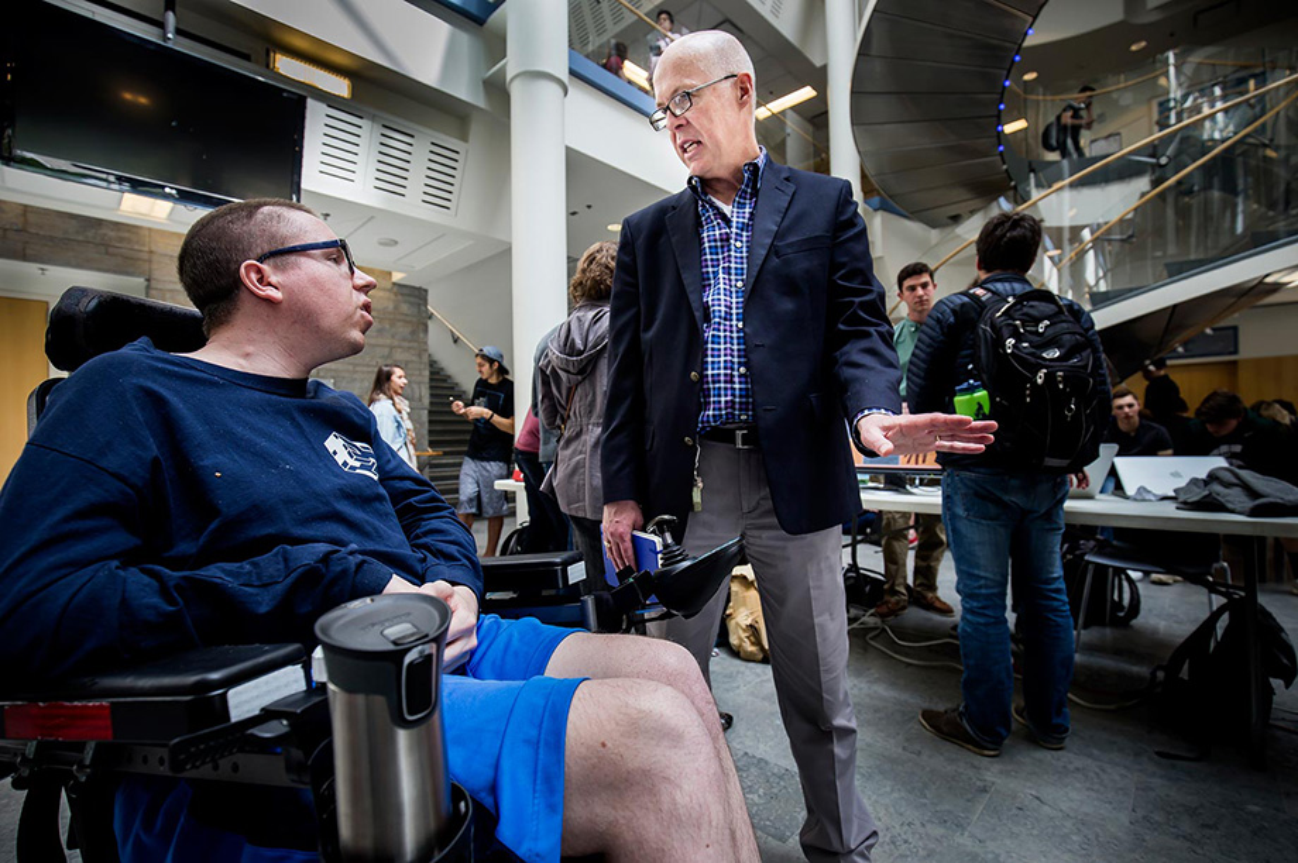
* **the laptop computer located at (1161, 473) / the black eyeglasses located at (312, 248) larger:** laptop computer
* **camera depth of the black eyeglasses located at (312, 248) (metres):** 1.2
* **the laptop computer located at (1161, 473) distance from viewpoint (metres):** 2.3
* **direct distance the black eyeglasses located at (312, 248)–the laptop computer located at (1161, 473) (metres):** 2.5
